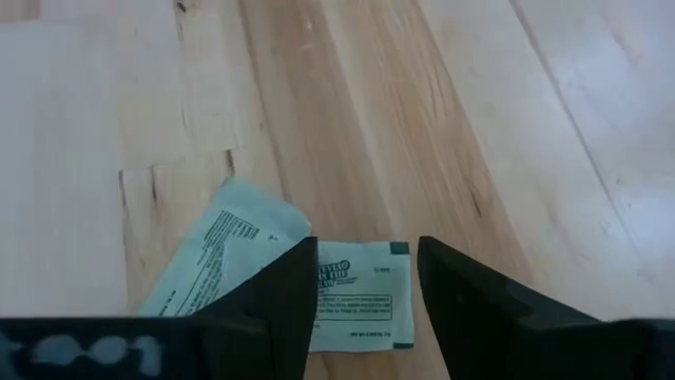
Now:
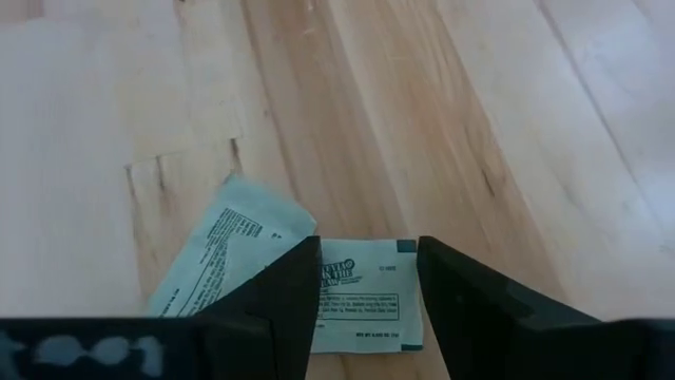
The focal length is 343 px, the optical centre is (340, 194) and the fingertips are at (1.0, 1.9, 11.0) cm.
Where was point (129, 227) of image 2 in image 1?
[120, 234]
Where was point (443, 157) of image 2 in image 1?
[433, 176]
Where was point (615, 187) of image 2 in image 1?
[595, 213]
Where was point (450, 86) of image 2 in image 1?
[443, 108]
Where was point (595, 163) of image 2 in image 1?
[577, 189]
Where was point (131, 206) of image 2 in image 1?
[122, 213]
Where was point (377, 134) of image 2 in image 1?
[370, 150]
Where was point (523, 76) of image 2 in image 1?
[511, 102]
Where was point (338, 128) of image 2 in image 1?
[332, 142]
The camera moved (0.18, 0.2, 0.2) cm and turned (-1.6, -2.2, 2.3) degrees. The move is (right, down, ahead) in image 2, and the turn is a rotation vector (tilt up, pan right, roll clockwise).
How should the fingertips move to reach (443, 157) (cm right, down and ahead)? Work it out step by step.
In image 1: (433, 176)
Lens distortion: small
With the camera's turn undone = (433, 176) rotated by (1.6, 2.2, -2.3) degrees = (446, 162)
Shift in y = 162 - 157 = 5 px, too small to triangulate
Estimated depth ~ 12.2 cm
Right of the camera = (x - centre x) * depth / focal length = (443 - 340) * 12.2 / 343 = 3.7 cm
Down from the camera = (y - centre y) * depth / focal length = (157 - 194) * 12.2 / 343 = -1.3 cm
From the fingertips = (right, down, depth) - fingertips = (3.7, -1.3, 12.2) - (1.0, 1.9, 11.0) = (2.7, -3.2, 1.2) cm
Between the fingers? no
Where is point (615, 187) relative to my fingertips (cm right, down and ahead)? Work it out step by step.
In image 1: (595, 213)
Lens distortion: small
With the camera's turn undone = (595, 213) rotated by (1.6, 2.2, -2.3) degrees = (616, 193)
Shift in y = 193 - 187 = 6 px, too small to triangulate
Estimated depth ~ 12.1 cm
Right of the camera ~ 9.9 cm
Down from the camera ~ -0.3 cm
From the fingertips = (right, down, depth) - fingertips = (9.9, -0.3, 12.1) - (1.0, 1.9, 11.0) = (8.9, -2.2, 1.1) cm
Between the fingers? no
